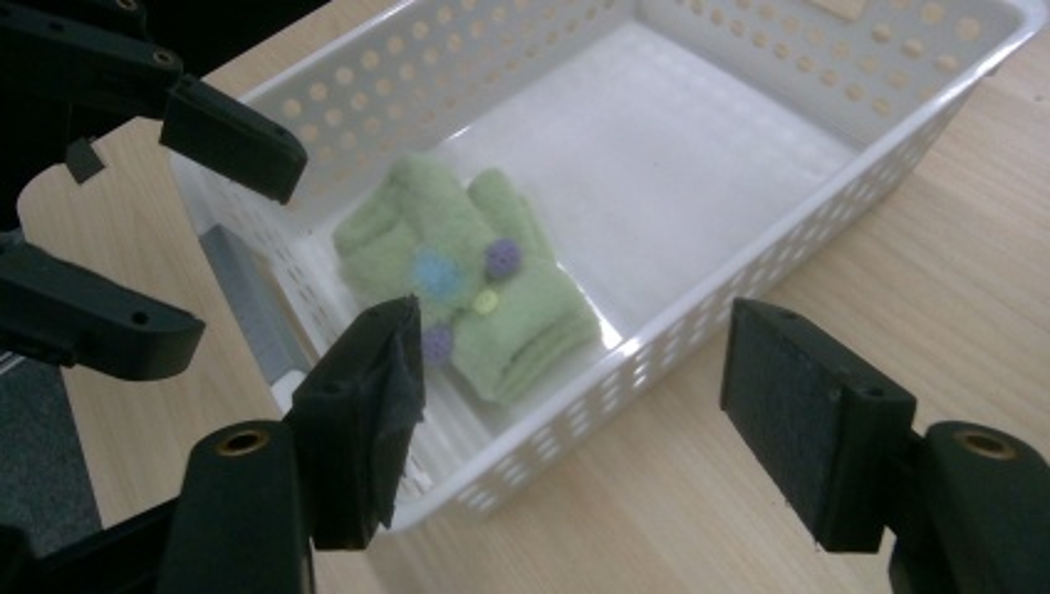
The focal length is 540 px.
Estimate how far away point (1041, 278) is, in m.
0.222
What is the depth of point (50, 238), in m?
0.346
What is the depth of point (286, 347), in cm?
17.7
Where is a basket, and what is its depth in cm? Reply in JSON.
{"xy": [702, 127], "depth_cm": 29.1}
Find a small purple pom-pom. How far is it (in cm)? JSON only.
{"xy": [501, 253], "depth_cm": 21.7}
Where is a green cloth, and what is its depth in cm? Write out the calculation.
Position in the image: (417, 238)
Opposite edges: (387, 179), (540, 374)
Apparent size = √((540 - 387)² + (374 - 179)²) = 248 px
Actual size ≈ 11.0 cm
Distance from the camera = focal length × actual size / apparent size = 540 × 11.0 / 248 = 24.0 cm
